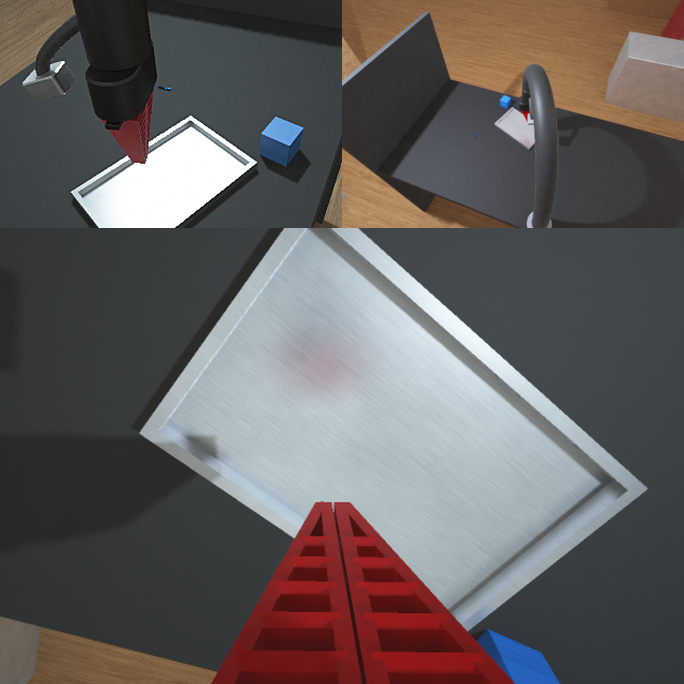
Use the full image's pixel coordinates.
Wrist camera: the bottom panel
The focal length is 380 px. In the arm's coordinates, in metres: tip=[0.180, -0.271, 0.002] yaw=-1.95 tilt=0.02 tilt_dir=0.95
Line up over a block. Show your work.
Block: at (525, 671)
Going straight down, the gripper lands at: (324, 425)
Offset right in the image ≈ 0.121 m
Offset up in the image ≈ -0.142 m
Image right, in the arm's axes = (cos(yaw), sin(yaw)) = (cos(-1.95), sin(-1.95)) = (-0.370, -0.929)
Image up, in the arm's axes = (-sin(yaw), cos(yaw)) = (0.929, -0.370)
Move = offset right × image right + offset up × image up = 0.121 × (-0.370, -0.929) + (-0.142) × (0.929, -0.370) = (-0.177, -0.060) m
Goal = tip + move = (0.180, -0.271) + (-0.177, -0.060) = (0.003, -0.331) m
Length of the move = √((-0.177)² + (-0.060)²) = 0.187 m
Lined up before moving (within 0.02 m)? 0.187 ≥ 0.02, so no
